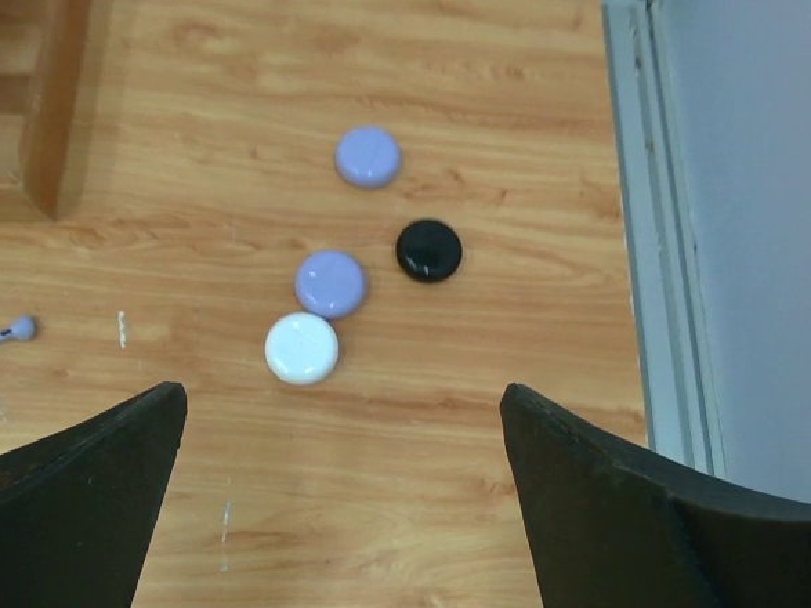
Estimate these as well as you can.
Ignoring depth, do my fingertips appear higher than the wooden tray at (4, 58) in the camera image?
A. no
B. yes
A

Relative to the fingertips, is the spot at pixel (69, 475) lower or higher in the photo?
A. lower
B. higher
A

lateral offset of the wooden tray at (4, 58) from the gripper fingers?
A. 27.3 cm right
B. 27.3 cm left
B

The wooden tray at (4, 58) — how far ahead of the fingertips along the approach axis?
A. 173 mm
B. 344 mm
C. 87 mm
B

